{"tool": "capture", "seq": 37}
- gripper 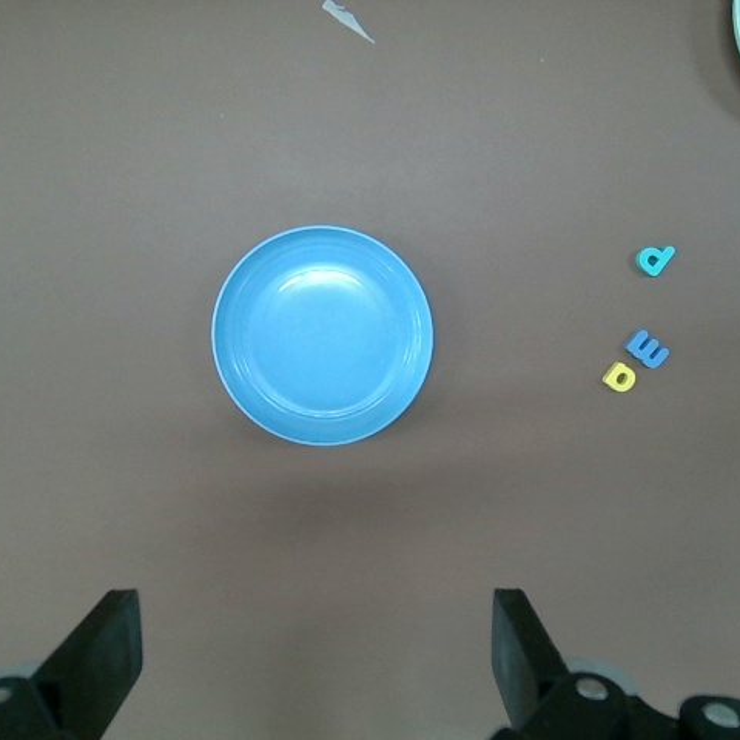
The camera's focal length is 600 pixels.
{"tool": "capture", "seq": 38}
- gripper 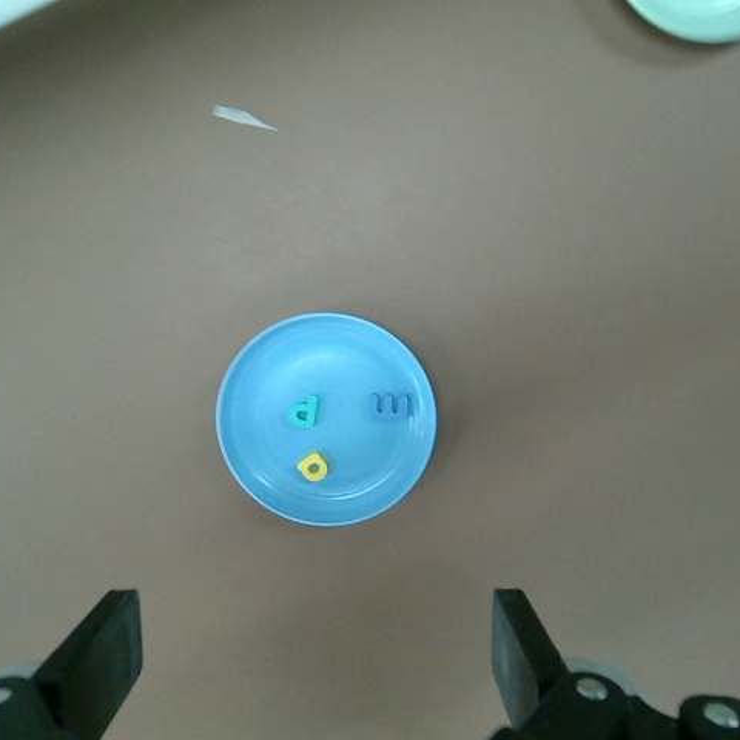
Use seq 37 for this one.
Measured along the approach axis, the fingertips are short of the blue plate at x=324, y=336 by 40 cm.
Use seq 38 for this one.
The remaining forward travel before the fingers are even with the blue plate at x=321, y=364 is 39 cm.
